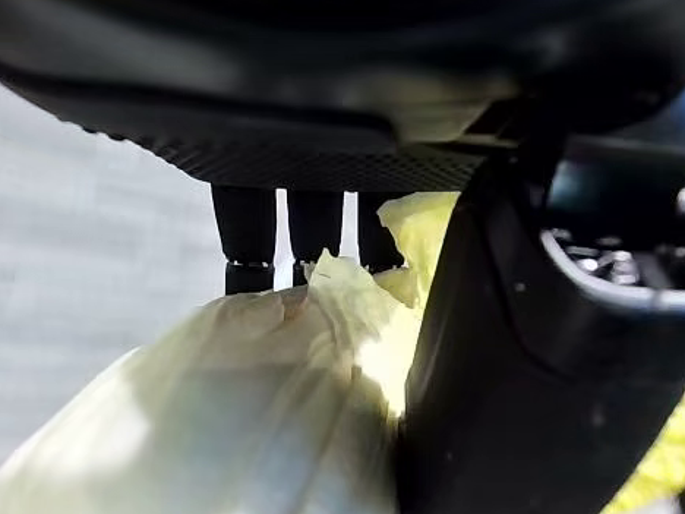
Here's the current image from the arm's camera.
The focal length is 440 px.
(1) Estimate, in the real 3D scene, the distance from the spot at <501, 507> to the spot at <160, 381>. I need it in centimetres. Round it. Write numbers in words.
Solution: Seven centimetres.
(2) Estimate how far from the lens the spot at <534, 406> is. I need it in centimetres. Round it. Write numbers in words.
Solution: Five centimetres.
(3) Depth of the spot at <403, 428> from the viewer (centimetres)? Round it. Write numbers in words.
Solution: Eight centimetres.
(4) Give me the depth of the spot at <453, 333>. I need it in centimetres. Round it. Write numbers in words.
Solution: Six centimetres.
(5) Range to the spot at <501, 507> (centimetres)? Round it. Write numbers in words.
Solution: Six centimetres.
(6) Camera distance of the spot at <675, 454> (centimetres)? Round it. Write numbers in words.
Solution: Eleven centimetres.
(7) I need to know which is nearer the camera, the spot at <612, 437> or the spot at <160, 381>.
Solution: The spot at <612, 437>.
